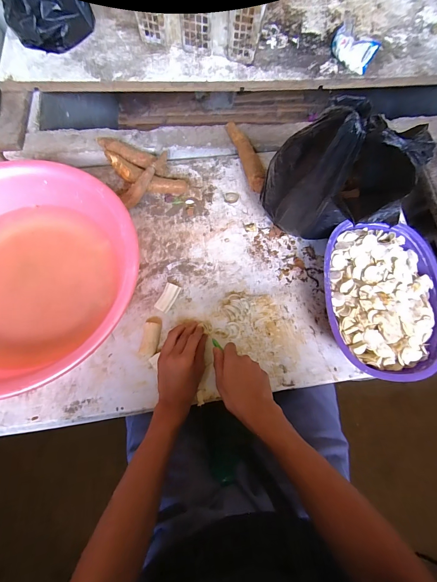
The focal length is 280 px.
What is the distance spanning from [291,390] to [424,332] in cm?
25.5

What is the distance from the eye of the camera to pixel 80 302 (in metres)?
0.57

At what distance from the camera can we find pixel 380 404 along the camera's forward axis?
3.599 ft

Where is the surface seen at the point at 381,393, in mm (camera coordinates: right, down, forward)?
(634, 402, 1107)

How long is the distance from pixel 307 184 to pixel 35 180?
50.9 centimetres

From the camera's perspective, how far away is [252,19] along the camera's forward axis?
0.65 metres

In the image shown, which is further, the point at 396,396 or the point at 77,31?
the point at 396,396

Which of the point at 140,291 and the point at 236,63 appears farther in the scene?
the point at 236,63

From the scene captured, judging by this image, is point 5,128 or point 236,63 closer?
point 5,128

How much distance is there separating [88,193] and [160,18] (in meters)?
0.52

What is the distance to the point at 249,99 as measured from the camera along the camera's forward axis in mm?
1472

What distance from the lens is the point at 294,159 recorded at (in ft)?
1.48

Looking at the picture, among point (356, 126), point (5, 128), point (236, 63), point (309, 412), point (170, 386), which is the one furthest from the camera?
point (236, 63)

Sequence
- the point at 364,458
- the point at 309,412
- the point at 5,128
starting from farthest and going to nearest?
the point at 364,458
the point at 5,128
the point at 309,412

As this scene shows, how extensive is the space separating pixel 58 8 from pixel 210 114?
36.03 inches

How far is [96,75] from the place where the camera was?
2.292 ft

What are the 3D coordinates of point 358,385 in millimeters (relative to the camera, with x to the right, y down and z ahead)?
(536, 361, 1086)

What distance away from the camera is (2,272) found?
0.56 metres

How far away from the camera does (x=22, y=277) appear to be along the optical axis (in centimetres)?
56.9

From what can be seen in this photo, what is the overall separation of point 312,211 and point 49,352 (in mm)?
539

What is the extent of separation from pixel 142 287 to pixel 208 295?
13.5cm

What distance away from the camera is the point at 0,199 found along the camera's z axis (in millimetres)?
560

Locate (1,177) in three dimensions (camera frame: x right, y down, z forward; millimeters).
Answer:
(-413, -217, 541)
